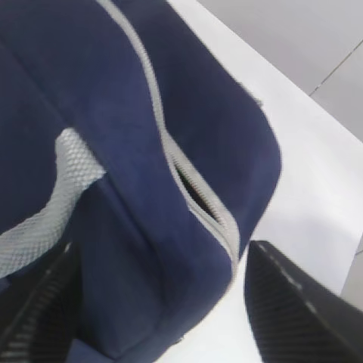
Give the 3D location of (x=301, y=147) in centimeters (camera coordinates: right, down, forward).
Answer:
(19.0, -5.4, 60.3)

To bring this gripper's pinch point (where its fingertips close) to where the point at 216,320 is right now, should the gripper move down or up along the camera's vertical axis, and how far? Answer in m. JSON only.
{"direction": "down", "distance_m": 0.101}

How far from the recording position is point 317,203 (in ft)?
1.77

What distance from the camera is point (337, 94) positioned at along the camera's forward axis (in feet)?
2.79

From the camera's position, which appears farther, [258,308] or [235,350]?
[235,350]

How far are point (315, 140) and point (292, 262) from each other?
0.58 metres

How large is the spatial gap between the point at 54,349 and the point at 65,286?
1.5 cm

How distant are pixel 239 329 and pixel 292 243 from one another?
0.14 metres

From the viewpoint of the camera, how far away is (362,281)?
1047 mm

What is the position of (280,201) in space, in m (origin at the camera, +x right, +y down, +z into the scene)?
(0.131, 0.026, 0.505)

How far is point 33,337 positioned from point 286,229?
0.43m

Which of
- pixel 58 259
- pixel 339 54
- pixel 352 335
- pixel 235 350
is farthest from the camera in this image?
pixel 339 54

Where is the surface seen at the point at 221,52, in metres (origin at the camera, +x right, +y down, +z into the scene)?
(0.070, -0.226, 0.653)

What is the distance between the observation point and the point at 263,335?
4.22 inches

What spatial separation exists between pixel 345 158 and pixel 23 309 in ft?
2.12

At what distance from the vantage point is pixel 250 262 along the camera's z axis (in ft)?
0.38

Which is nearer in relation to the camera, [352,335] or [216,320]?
[352,335]

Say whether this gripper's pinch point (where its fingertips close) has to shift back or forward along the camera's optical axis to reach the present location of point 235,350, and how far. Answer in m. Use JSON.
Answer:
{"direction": "forward", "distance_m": 0.236}

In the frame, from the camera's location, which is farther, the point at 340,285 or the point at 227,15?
the point at 227,15

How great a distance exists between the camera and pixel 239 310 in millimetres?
383

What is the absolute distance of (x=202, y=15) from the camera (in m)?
0.69

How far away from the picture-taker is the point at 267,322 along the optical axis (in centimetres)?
10.4

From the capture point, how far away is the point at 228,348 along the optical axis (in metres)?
0.35

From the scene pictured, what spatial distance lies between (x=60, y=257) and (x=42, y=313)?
19 mm

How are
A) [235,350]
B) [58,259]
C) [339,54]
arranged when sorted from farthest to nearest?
[339,54] > [235,350] > [58,259]

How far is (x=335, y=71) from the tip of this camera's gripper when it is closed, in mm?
823

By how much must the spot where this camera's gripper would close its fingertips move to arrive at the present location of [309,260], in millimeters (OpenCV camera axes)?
(160, 64, 348)
